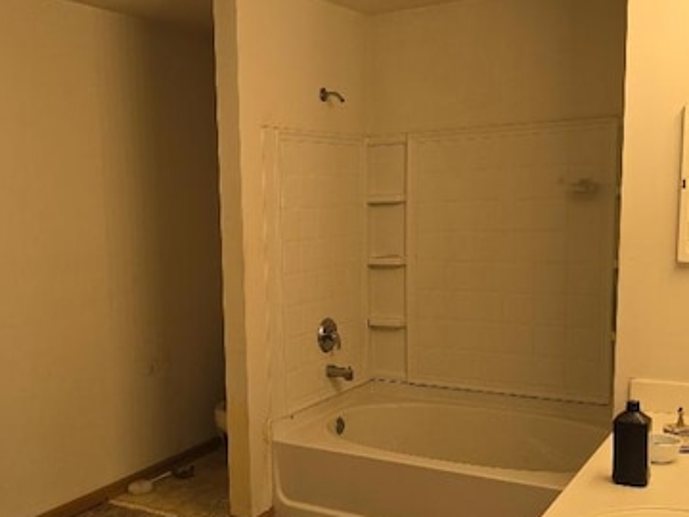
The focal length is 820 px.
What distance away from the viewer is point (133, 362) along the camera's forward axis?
4.12 m

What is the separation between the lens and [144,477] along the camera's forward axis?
4160mm

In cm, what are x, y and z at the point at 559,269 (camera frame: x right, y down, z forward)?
(101, 6, 403)

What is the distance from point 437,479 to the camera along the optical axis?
330 cm

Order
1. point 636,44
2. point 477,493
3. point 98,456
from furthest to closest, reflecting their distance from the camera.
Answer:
point 98,456 → point 477,493 → point 636,44

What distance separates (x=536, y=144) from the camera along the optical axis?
160 inches

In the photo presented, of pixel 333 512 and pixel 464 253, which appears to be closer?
pixel 333 512

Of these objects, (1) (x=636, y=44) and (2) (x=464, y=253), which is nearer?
(1) (x=636, y=44)

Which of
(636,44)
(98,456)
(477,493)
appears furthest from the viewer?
(98,456)

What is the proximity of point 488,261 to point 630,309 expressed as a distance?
1.47 m

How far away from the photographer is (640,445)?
2012 millimetres

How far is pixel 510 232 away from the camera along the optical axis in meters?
4.15

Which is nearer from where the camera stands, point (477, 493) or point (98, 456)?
point (477, 493)

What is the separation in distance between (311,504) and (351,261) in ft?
4.30

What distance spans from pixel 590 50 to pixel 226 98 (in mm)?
1683

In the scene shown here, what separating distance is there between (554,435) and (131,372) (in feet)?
6.89

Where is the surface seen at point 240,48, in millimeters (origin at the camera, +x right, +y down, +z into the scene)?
(-433, -856, 3397)

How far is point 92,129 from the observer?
12.7 ft

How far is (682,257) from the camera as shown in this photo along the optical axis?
266 cm

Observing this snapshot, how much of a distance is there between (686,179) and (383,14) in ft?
7.08

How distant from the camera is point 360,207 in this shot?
438 centimetres

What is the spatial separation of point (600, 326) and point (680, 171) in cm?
141

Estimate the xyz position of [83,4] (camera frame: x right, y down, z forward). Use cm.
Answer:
(-122, -118, 380)
